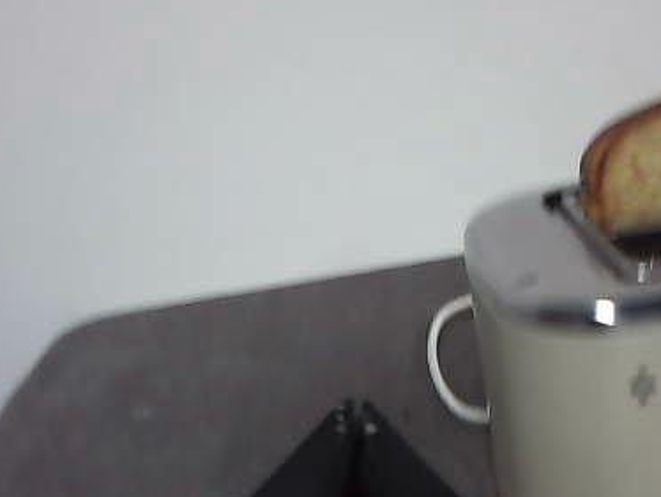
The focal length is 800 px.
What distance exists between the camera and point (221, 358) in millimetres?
676

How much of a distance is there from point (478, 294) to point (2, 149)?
54.7 cm

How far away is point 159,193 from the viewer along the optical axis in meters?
0.76

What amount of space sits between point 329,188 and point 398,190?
6.6 cm

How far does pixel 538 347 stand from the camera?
0.30 metres

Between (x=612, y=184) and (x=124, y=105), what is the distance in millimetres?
490

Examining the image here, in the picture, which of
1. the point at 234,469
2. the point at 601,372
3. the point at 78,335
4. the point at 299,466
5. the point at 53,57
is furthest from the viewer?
the point at 78,335

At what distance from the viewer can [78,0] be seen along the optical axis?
0.70 meters

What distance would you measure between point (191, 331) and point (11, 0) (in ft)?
1.05

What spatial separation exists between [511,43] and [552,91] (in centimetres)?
6.1

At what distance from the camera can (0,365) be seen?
806mm

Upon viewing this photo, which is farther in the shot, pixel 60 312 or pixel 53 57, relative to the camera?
pixel 60 312

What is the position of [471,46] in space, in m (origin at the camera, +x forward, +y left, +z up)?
(0.729, -0.127, 0.183)

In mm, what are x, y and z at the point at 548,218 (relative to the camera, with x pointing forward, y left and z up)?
(374, -102, 14)

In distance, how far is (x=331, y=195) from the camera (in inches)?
30.30

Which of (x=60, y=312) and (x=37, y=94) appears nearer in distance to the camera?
(x=37, y=94)

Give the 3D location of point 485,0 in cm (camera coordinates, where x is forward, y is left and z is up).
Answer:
(71.5, -13.7, 22.0)

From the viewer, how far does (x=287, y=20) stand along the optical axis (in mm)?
713

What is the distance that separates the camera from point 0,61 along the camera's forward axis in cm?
71.1

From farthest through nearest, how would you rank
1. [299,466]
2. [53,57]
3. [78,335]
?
[78,335] > [53,57] > [299,466]

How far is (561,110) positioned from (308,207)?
0.840ft

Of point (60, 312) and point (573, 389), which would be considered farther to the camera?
point (60, 312)

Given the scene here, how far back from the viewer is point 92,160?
2.445ft
